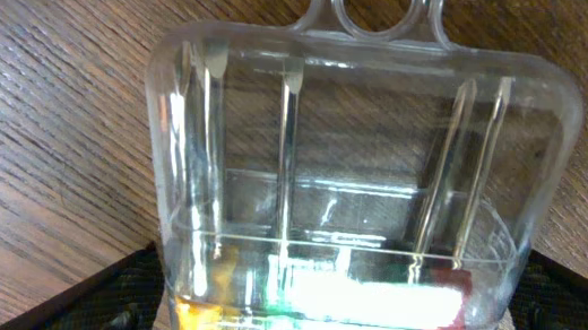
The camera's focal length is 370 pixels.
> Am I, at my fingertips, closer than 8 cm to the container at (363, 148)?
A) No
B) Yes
B
